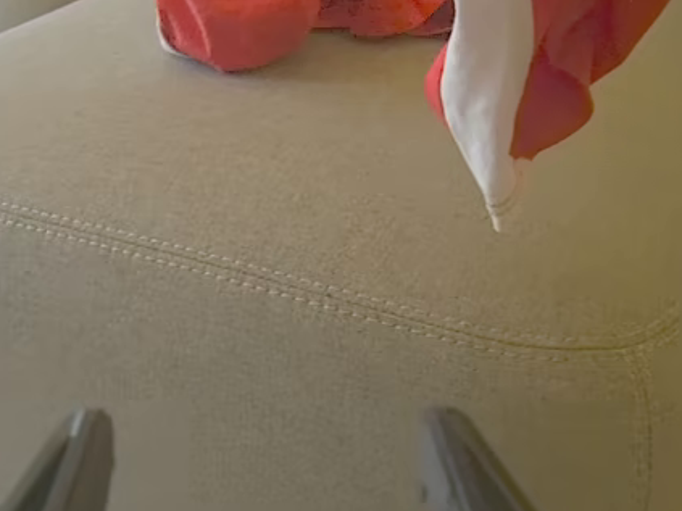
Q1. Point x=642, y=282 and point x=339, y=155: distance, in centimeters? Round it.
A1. ~15 centimeters.

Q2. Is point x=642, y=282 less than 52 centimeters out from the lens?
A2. Yes.

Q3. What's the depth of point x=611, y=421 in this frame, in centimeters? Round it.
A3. ~33 centimeters.

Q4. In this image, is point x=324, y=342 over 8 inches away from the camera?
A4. Yes.

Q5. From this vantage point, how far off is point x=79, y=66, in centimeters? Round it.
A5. ~49 centimeters.

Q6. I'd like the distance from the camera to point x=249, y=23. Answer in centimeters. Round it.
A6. ~45 centimeters.

